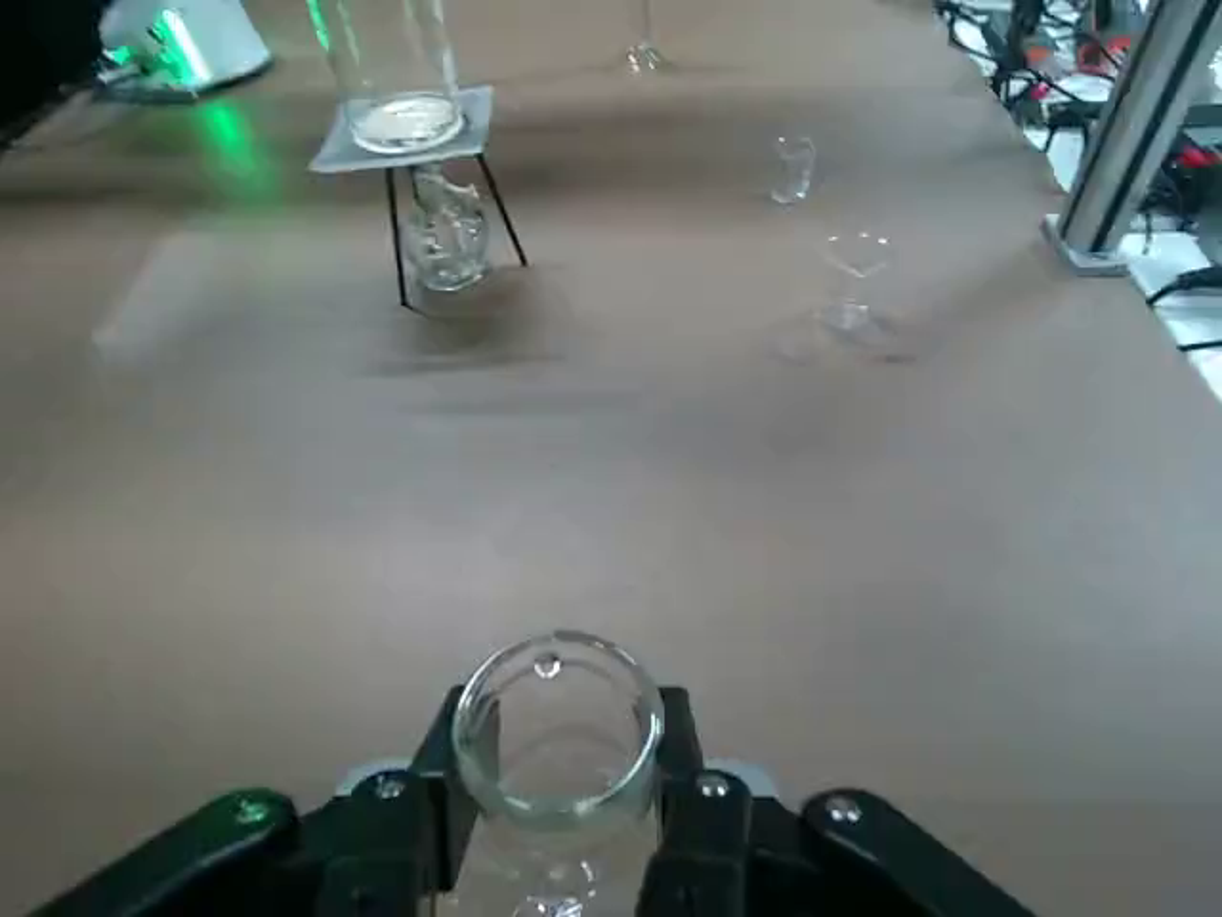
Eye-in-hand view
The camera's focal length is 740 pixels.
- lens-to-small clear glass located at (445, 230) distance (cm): 61.0
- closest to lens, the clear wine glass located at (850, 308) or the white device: clear wine glass
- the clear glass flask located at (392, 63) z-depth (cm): 52.2
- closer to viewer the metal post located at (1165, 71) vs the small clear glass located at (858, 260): metal post
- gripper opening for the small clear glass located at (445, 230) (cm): 6.8
